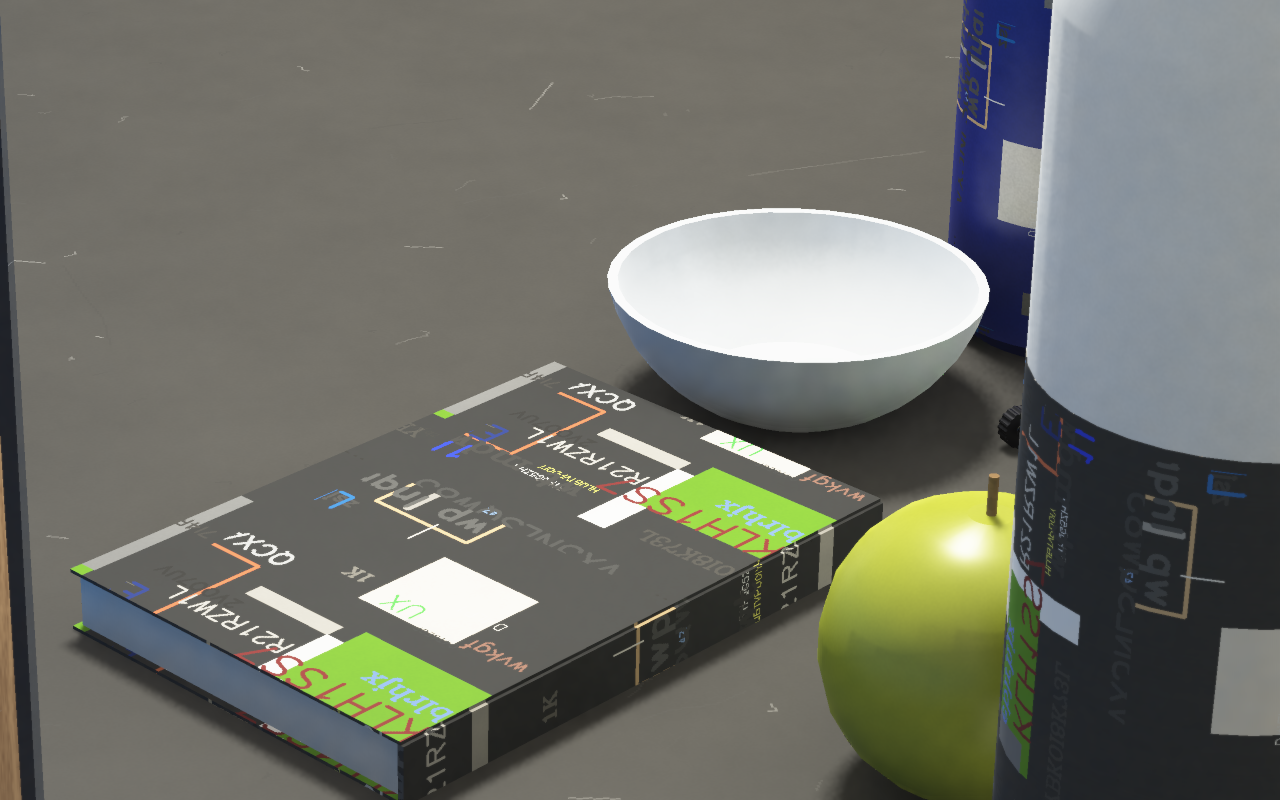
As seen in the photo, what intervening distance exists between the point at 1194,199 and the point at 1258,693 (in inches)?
4.16

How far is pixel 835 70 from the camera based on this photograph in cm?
133.7

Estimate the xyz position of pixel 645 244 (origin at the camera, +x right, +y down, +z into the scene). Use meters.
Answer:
(0.002, -0.047, 1.097)

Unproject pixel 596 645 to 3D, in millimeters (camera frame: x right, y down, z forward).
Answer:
(-11, 61, 915)

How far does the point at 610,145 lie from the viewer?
1.265 metres

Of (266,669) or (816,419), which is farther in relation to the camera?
(816,419)

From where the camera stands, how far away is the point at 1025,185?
108.7 cm

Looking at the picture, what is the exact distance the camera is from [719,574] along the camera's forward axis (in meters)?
0.948

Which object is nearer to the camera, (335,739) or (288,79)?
(335,739)

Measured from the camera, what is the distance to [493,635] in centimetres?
91.7

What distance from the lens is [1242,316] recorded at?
2.273 ft

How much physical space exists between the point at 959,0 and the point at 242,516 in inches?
20.76

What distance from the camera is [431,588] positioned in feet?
3.077

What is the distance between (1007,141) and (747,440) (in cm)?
12.0

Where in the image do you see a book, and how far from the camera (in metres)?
(473, 576), 0.944 metres

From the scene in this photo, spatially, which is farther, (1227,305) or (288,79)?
(288,79)

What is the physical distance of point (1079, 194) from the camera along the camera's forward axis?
70.6 centimetres

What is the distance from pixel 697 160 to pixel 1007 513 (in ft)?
1.349
